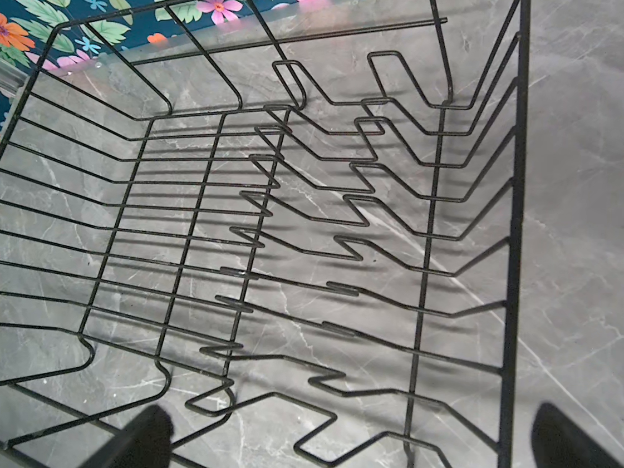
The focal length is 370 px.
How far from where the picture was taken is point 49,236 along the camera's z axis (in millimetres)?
513

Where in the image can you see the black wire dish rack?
(517, 176)

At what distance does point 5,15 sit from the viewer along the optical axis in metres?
0.575

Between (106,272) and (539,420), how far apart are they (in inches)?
17.81

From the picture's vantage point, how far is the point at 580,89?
0.848ft

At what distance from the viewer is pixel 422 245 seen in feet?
0.935

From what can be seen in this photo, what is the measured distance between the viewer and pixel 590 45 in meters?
0.262

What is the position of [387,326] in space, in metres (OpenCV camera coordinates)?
(0.059, 0.064, 0.283)

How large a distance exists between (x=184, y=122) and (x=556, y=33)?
0.390 m

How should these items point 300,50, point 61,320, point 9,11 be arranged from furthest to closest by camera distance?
point 9,11
point 61,320
point 300,50

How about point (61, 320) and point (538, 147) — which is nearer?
point (538, 147)

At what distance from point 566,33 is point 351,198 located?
213 mm

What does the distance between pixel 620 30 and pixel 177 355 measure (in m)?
0.449

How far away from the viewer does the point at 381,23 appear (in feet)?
1.184

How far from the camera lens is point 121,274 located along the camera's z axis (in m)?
0.431

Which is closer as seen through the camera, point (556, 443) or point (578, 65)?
point (556, 443)

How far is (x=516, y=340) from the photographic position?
14.6 centimetres

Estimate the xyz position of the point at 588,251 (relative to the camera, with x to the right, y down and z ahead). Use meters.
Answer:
(0.183, 0.011, 0.233)
